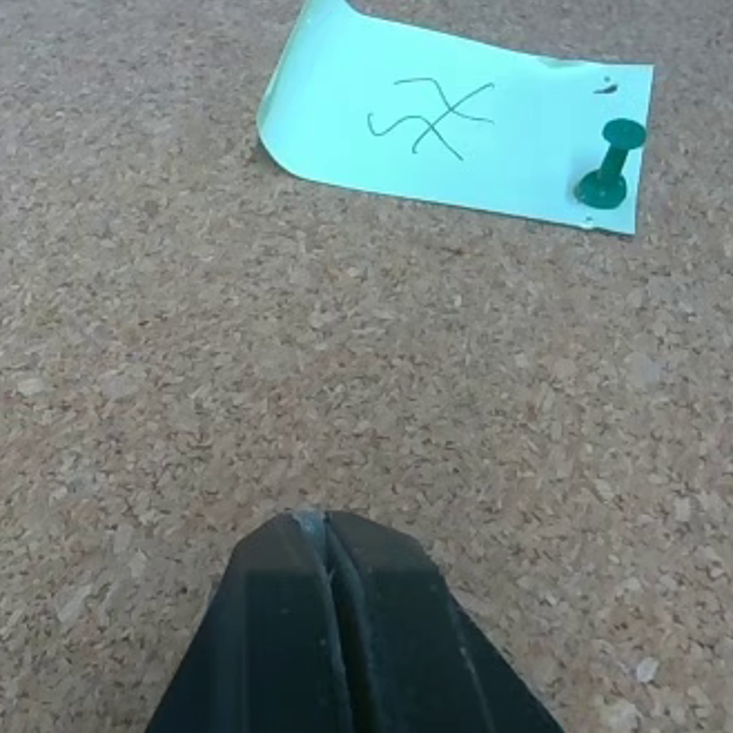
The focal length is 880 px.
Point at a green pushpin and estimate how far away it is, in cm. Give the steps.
Position in the image: (602, 190)
Edge pixels: (593, 208), (633, 121)
Apparent size = √((633 − 593)² + (208 − 121)²) = 96 px
True size ≈ 1.5 cm
Distance from the camera = focal length × true size ÷ apparent size = 880 × 1.5 ÷ 96 = 13.8 cm
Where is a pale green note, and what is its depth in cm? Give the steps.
Position in the image: (388, 108)
Edge pixels: (283, 55), (638, 178)
Apparent size = √((638 − 283)² + (178 − 55)²) = 376 px
True size ≈ 7.3 cm
Distance from the camera = focal length × true size ÷ apparent size = 880 × 7.3 ÷ 376 = 17.1 cm
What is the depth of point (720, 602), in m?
0.101
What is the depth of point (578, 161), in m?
0.155
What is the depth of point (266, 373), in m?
0.124
